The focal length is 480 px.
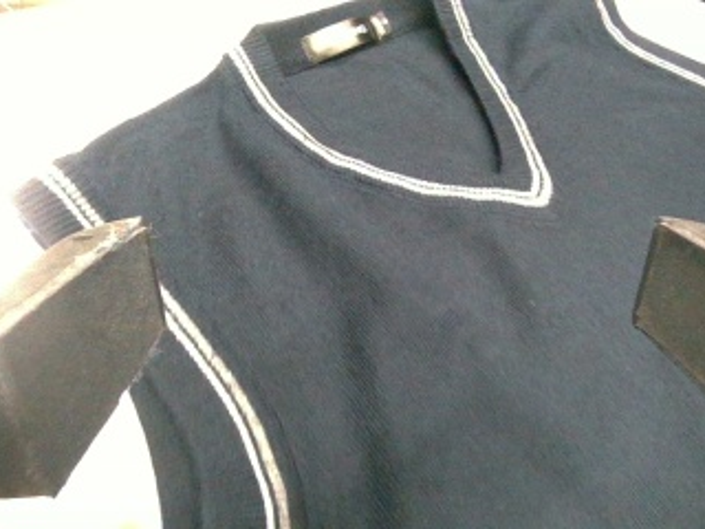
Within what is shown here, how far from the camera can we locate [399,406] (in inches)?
6.45

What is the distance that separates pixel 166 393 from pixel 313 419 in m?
0.050

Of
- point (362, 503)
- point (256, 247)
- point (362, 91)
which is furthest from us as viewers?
point (362, 91)

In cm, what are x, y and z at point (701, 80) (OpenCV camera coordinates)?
(22.9, -12.1, 30.0)

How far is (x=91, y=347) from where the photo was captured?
0.229ft

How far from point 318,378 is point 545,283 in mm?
104

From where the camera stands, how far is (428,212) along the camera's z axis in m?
0.221

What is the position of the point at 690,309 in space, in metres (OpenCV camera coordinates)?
(0.054, 0.007, 0.074)

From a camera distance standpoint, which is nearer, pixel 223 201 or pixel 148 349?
pixel 148 349

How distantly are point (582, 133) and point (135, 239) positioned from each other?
0.263 metres

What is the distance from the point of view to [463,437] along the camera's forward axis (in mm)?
158

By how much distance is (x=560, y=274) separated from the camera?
204mm

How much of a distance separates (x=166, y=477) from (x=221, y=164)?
142 mm

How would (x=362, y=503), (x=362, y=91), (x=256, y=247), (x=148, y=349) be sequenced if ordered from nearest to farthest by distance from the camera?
1. (x=148, y=349)
2. (x=362, y=503)
3. (x=256, y=247)
4. (x=362, y=91)

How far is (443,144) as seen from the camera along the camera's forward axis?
0.254 metres

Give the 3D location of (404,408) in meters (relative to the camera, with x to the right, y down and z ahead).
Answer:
(0.018, 0.049, 0.163)

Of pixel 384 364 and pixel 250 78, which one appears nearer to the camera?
pixel 384 364

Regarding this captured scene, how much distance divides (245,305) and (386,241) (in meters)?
0.066

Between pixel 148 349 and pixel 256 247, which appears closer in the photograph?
pixel 148 349

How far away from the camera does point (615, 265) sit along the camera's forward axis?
0.209 meters

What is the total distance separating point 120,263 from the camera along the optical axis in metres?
0.077

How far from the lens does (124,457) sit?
15.0 centimetres

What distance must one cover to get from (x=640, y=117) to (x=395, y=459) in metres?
0.261
